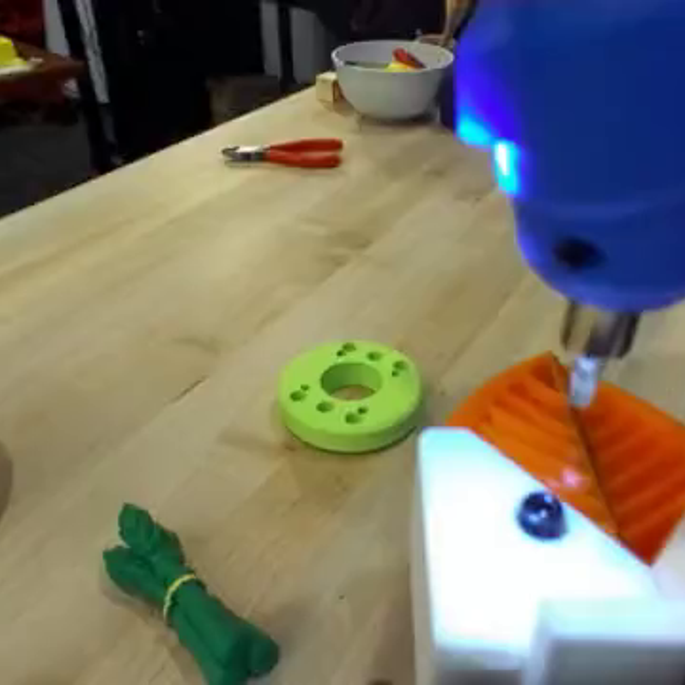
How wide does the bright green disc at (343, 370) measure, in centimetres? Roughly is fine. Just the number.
8
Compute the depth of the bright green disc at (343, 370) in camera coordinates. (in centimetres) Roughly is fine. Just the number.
44
